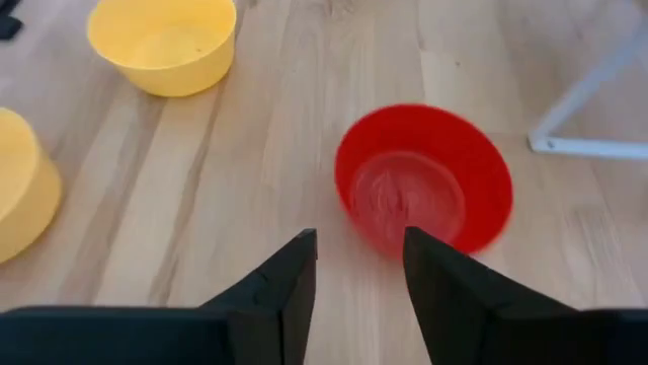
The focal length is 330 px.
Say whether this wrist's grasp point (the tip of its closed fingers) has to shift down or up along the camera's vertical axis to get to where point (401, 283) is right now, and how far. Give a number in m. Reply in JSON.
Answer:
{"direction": "down", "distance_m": 0.051}

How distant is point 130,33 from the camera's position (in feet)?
0.987

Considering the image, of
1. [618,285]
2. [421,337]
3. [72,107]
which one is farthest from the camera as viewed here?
[72,107]

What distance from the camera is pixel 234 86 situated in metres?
0.303

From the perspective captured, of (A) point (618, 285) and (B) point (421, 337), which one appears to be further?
(A) point (618, 285)

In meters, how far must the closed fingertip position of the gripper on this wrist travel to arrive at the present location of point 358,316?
0.127

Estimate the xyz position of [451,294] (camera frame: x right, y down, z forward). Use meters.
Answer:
(0.027, 0.024, 0.072)

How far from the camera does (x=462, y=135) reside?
244mm

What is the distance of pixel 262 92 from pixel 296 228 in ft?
0.445

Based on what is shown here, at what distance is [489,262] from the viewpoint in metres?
0.237

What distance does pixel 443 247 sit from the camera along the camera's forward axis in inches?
3.44

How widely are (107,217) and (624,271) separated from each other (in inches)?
14.99

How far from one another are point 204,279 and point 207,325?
20.6 centimetres

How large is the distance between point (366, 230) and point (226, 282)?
103mm

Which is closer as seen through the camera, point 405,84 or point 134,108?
point 134,108

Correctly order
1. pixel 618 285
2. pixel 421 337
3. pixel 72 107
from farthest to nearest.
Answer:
pixel 72 107, pixel 618 285, pixel 421 337

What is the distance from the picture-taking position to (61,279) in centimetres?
21.6

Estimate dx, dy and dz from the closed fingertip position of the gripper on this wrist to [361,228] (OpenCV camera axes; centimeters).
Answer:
(1.5, 1.4, 12.4)

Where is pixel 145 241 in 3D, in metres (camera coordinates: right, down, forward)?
(-0.128, 0.042, 0.231)

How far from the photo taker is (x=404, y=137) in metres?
0.259

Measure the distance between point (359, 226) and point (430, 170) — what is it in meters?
0.079

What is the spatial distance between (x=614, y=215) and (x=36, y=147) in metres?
0.424

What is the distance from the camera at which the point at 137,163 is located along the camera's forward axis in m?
0.260

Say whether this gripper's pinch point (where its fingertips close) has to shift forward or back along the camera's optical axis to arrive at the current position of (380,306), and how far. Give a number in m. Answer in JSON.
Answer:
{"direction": "forward", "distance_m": 0.110}

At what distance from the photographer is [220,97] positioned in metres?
0.296

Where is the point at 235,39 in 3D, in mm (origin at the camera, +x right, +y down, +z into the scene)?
(-92, -147, 333)

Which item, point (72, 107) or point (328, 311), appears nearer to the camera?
point (328, 311)
